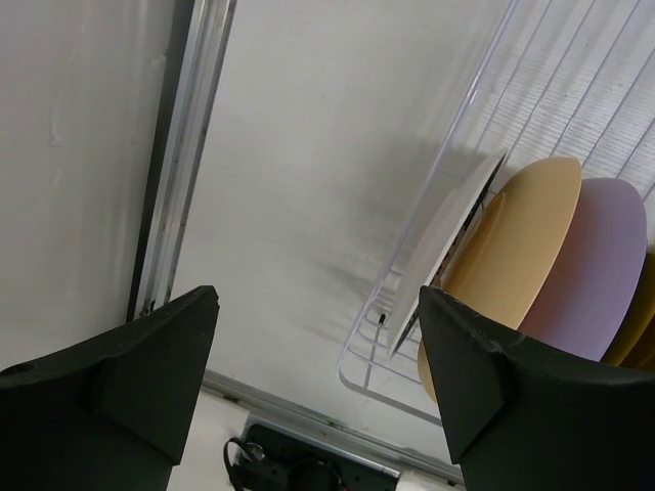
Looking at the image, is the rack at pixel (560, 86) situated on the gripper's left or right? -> Right, I think.
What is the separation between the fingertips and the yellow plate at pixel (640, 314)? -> It's 0.241 m.
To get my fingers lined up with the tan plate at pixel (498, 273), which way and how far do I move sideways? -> Approximately 0.101 m right.
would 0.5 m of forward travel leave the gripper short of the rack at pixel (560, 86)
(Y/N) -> N
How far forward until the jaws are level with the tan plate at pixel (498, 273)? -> Estimated 0.050 m.
